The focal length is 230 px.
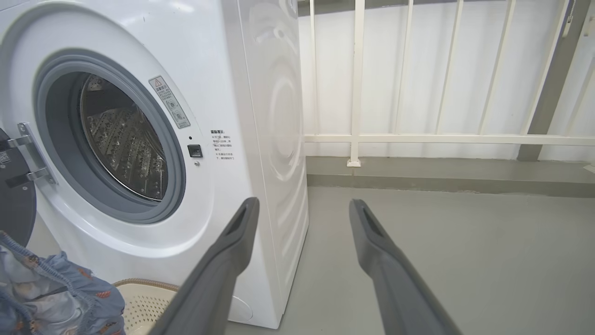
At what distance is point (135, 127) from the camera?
549mm

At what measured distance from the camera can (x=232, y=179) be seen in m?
0.357

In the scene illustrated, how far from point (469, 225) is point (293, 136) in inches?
27.62

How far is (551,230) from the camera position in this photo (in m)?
0.709

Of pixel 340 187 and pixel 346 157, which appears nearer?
pixel 340 187

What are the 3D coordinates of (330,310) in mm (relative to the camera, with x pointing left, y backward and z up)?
(-80, -547, -350)

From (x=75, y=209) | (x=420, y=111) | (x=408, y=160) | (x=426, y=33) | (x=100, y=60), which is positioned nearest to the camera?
(x=100, y=60)

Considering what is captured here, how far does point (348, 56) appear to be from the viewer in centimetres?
98.2

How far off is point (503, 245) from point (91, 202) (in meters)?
1.115

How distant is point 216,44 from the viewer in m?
0.278

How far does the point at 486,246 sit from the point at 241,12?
886mm

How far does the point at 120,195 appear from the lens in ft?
1.738

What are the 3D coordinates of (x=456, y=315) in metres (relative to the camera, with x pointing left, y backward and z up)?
(-0.361, -0.499, -0.338)

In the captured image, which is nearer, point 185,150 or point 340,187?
point 185,150

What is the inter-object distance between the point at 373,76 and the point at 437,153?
1.769 ft

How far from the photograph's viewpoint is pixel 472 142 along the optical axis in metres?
0.999

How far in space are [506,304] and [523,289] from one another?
0.076 metres

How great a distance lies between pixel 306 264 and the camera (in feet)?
2.261

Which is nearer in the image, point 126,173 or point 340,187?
point 126,173

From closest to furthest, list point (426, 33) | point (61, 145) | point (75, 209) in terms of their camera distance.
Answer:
point (61, 145) → point (75, 209) → point (426, 33)

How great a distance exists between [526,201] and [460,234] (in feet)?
1.304

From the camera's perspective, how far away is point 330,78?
3.388 feet

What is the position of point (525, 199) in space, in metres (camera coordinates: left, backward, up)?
(-0.915, -0.874, -0.133)
